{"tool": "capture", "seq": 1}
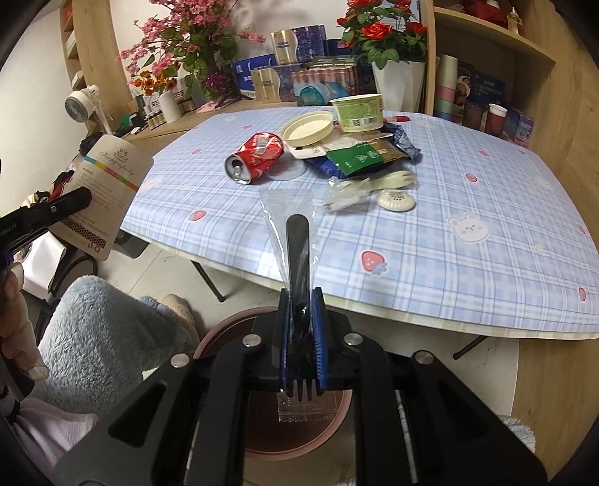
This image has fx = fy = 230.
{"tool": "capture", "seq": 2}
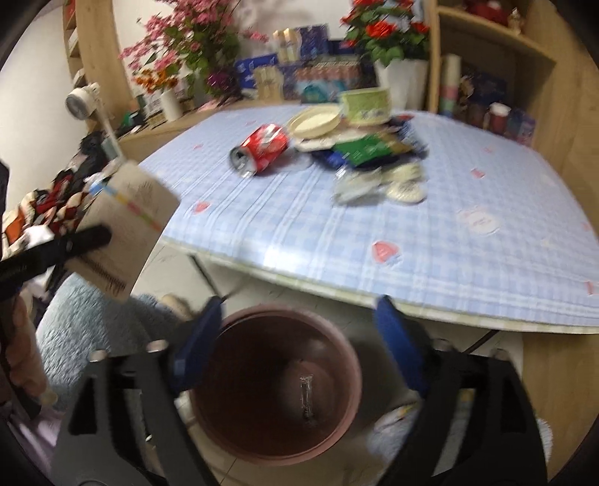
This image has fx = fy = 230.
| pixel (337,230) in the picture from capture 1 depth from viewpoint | 27.3 centimetres |
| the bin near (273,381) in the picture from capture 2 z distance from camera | 48.0 centimetres |
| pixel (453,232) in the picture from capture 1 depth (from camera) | 24.4 centimetres |
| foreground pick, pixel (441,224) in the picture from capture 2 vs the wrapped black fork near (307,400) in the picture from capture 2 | Pixel (441,224) in the picture from capture 2 |
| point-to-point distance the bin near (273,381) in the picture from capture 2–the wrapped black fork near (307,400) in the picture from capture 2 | 9.4 centimetres |
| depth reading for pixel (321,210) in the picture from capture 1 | 29.9 centimetres |
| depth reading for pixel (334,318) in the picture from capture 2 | 68.9 centimetres |
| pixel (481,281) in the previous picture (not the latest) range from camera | 19.3 centimetres |
